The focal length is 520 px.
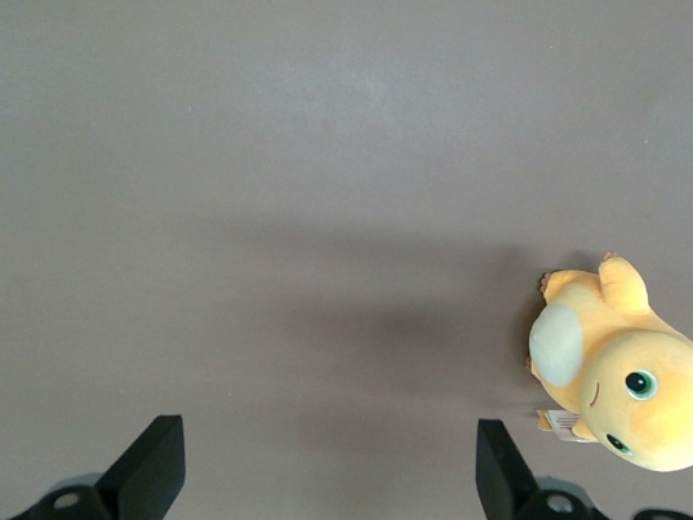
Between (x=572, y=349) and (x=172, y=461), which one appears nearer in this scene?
(x=172, y=461)

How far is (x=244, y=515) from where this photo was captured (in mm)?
675

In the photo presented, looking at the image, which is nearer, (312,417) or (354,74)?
(354,74)

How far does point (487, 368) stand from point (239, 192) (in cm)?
35.9

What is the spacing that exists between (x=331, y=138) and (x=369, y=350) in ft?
0.83

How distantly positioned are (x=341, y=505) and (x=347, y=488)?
25mm

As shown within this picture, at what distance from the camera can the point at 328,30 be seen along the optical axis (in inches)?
21.14

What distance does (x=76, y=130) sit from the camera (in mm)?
573

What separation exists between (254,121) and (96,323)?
0.997 feet

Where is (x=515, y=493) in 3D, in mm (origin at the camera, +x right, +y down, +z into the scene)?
(36, 49, 108)

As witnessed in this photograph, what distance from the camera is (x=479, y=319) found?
60.3 cm

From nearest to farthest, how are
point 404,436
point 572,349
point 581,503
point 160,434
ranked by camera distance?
point 581,503
point 160,434
point 572,349
point 404,436

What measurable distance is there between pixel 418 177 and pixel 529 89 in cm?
15.1

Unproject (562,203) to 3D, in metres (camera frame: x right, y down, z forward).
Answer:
(0.243, -0.064, 0.565)

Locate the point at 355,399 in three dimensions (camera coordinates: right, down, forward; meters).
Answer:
(0.011, 0.171, 0.634)

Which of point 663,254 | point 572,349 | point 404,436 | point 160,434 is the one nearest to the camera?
point 160,434

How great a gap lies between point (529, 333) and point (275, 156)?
0.36 meters

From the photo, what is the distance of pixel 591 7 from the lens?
20.52 inches

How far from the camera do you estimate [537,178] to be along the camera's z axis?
56.0 centimetres

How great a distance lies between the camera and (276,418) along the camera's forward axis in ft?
2.11

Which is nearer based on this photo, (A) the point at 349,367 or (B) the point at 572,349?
(B) the point at 572,349

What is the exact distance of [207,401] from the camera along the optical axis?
64.1 cm

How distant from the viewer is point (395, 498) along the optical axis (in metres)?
0.66
